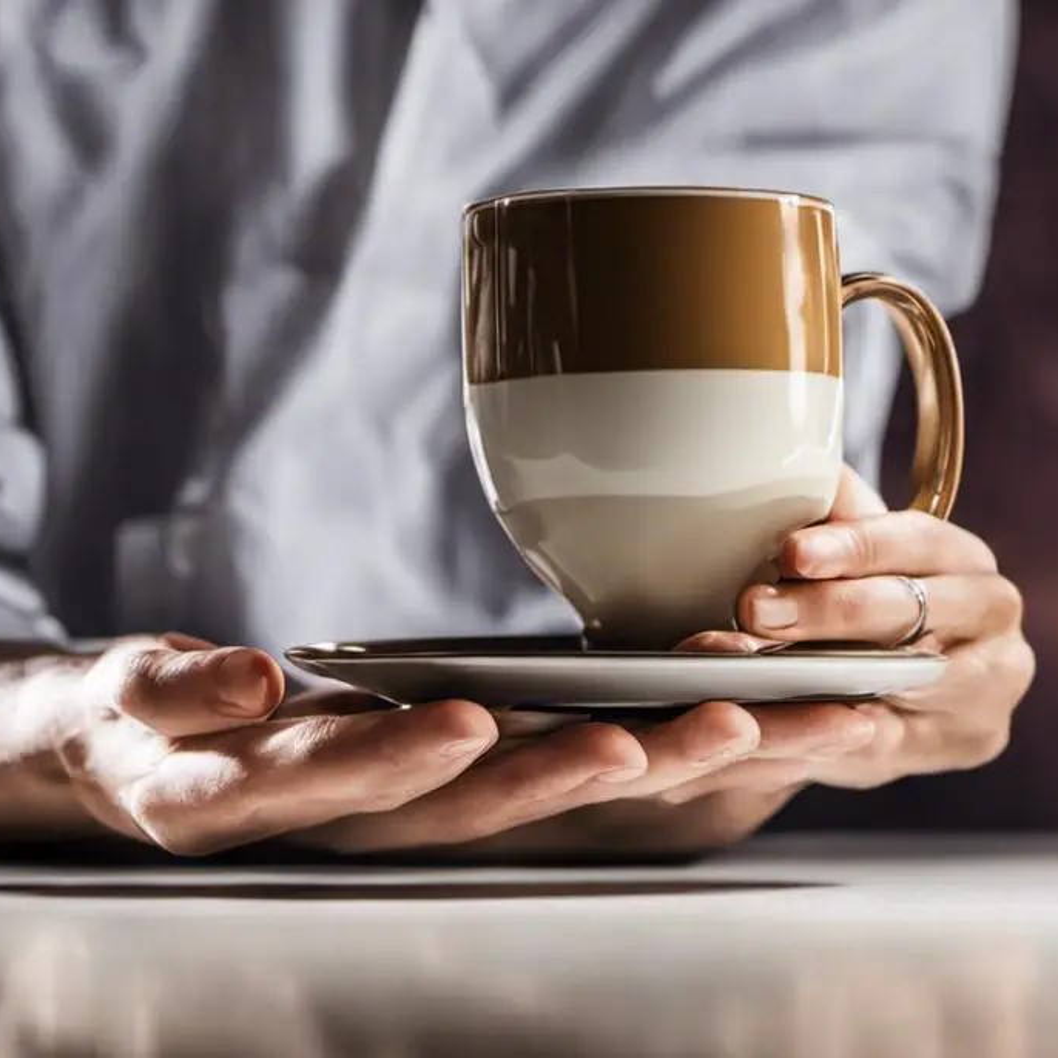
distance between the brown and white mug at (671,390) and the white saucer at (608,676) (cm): 10.7
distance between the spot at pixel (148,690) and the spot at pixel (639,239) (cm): 15.8
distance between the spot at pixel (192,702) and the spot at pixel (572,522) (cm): 11.3
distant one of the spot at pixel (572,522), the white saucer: spot at pixel (572,522)
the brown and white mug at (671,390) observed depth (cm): 73.5
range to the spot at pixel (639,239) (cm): 73.3
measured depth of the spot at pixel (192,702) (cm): 70.4
